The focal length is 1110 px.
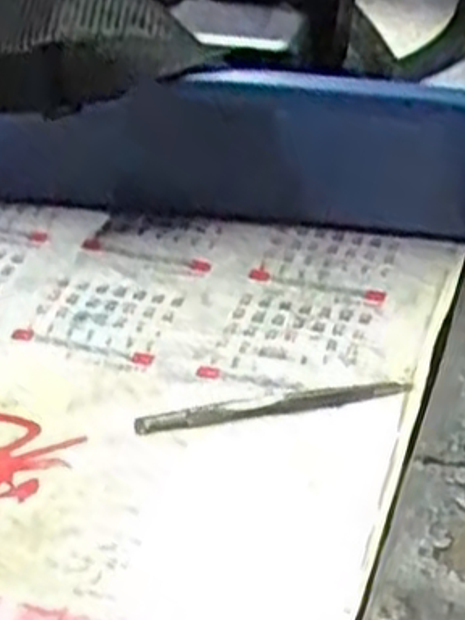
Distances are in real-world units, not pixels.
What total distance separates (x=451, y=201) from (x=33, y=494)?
0.236 m

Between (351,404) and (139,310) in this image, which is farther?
(139,310)

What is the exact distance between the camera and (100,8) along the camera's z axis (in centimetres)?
56.3

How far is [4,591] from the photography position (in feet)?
1.184

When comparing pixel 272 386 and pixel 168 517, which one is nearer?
pixel 168 517

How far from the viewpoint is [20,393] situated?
439 millimetres

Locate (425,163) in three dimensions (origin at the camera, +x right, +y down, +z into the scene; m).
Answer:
(0.086, -0.064, 0.499)

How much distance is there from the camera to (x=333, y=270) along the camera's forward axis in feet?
1.648

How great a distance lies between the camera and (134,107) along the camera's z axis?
0.497 meters

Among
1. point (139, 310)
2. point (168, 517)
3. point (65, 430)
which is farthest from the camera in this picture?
point (139, 310)

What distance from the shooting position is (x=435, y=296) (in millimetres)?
485

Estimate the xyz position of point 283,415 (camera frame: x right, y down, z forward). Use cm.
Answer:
(2.0, 4.1, 42.3)

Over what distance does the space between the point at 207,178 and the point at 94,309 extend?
84 mm

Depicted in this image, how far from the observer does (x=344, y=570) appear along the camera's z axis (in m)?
0.367

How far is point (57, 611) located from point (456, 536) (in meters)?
0.137

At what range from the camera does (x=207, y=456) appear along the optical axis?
40.4 cm

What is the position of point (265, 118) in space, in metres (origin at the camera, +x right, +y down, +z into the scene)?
(0.015, -0.083, 0.497)

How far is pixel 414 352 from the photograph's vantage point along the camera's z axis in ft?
1.477

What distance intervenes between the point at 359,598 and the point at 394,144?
21.9 centimetres

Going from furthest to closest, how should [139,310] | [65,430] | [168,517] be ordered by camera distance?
1. [139,310]
2. [65,430]
3. [168,517]

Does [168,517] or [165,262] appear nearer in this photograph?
[168,517]

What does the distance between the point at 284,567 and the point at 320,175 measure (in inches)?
8.15

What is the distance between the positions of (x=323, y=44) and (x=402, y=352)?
248 millimetres
